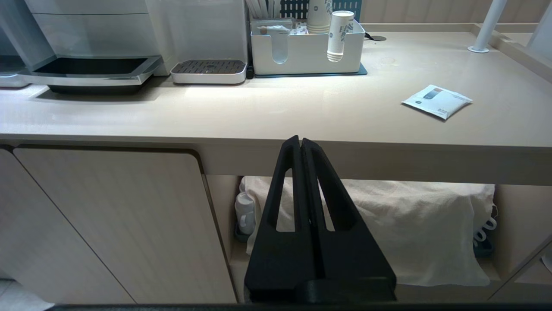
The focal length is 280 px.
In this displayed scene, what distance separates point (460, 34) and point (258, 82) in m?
0.768

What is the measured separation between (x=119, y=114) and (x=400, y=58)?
76.0cm

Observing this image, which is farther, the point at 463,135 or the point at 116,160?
the point at 116,160

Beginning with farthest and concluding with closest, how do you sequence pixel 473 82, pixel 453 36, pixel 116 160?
pixel 453 36 → pixel 473 82 → pixel 116 160

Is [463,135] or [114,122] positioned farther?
[114,122]

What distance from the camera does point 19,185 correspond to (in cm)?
66.5

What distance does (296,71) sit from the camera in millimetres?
724

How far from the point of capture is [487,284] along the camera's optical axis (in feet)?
2.645

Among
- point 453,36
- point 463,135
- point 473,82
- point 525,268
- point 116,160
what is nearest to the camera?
point 463,135

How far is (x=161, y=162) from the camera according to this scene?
56.6 cm

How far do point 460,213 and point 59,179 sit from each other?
1.014 meters

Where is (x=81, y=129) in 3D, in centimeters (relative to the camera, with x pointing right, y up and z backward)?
(-39.3, 5.9, -56.5)

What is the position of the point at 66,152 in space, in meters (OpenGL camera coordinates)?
(-0.428, 0.013, -0.573)

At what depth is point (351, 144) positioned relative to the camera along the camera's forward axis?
0.509 metres

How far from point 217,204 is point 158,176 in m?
0.169

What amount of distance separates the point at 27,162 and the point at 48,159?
2.35 inches

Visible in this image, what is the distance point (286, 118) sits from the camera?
1.882ft

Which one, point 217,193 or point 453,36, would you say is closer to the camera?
point 217,193

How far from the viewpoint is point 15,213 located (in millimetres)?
748

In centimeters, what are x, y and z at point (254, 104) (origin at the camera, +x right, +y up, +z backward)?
(-4.7, 12.0, -62.2)

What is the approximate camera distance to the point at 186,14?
2.241 ft

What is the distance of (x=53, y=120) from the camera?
59.3cm

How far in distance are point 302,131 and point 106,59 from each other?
545 millimetres
